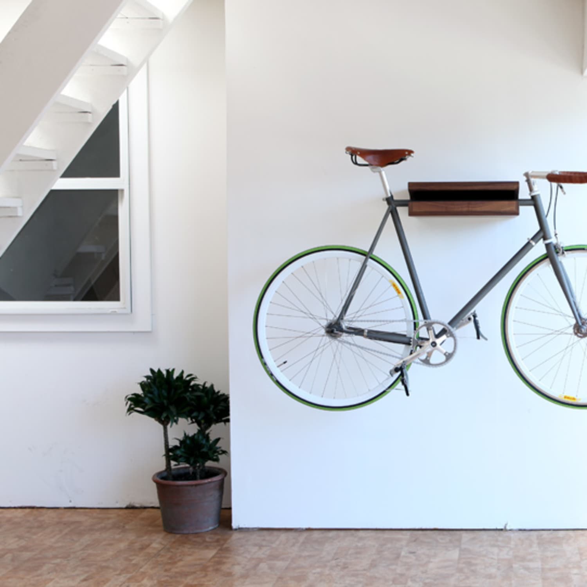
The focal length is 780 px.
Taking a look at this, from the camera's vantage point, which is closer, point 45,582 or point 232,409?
point 45,582

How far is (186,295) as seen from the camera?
3.98 m

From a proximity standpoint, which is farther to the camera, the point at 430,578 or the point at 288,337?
the point at 288,337

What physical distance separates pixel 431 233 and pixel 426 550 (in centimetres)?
136

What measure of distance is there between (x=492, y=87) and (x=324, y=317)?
1263mm

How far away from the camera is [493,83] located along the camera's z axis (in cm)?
346

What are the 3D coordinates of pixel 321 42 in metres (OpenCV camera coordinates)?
(0.13, -1.13, 3.52)

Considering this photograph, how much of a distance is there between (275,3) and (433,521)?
96.1 inches

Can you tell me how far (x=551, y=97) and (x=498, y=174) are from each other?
405 millimetres

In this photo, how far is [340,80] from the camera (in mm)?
3518

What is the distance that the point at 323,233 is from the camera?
3.54 metres

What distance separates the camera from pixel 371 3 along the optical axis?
349cm

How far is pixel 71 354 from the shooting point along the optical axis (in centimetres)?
401

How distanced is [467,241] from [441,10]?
1.03m

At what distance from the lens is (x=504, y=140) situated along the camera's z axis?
11.4ft

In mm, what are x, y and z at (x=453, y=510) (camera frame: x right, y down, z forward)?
(721, 975, 3523)

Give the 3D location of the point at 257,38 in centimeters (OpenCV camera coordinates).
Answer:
(-16, -115, 354)

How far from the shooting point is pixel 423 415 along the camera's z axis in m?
3.52

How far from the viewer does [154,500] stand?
13.2 feet

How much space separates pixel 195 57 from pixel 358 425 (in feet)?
6.54

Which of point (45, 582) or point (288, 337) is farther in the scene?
point (288, 337)
